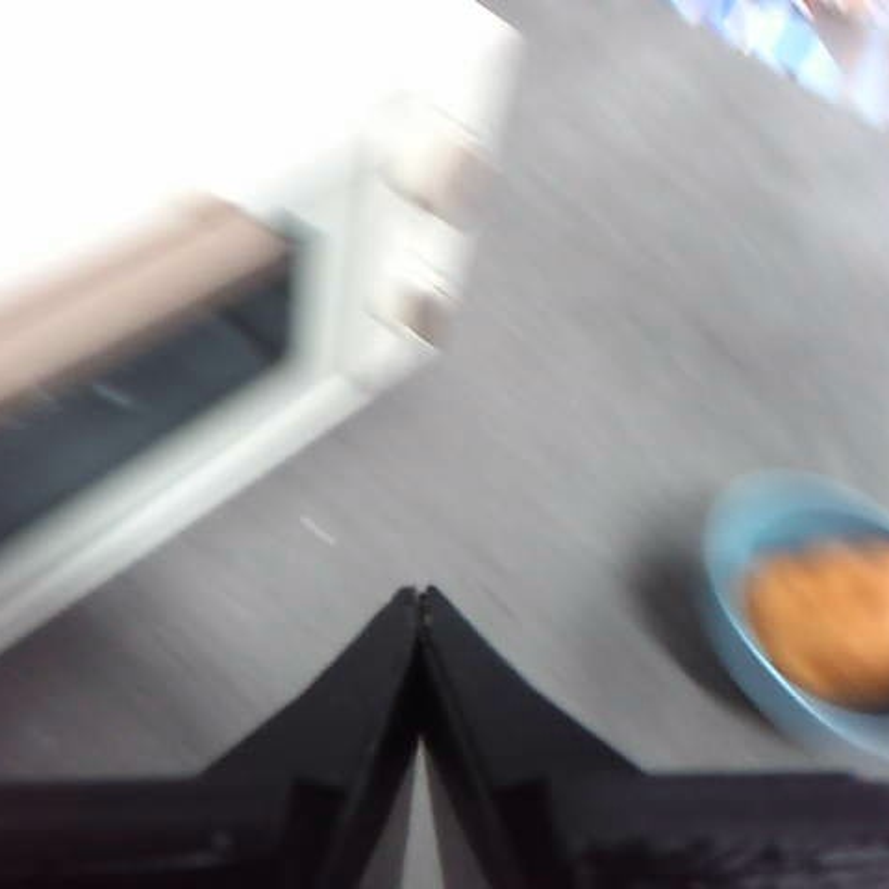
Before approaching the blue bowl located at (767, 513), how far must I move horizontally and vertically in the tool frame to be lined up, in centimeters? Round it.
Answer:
right 17 and down 11
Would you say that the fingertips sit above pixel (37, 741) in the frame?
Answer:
yes
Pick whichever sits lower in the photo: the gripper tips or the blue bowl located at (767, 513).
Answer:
the gripper tips
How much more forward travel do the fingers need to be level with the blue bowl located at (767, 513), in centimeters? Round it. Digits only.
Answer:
27
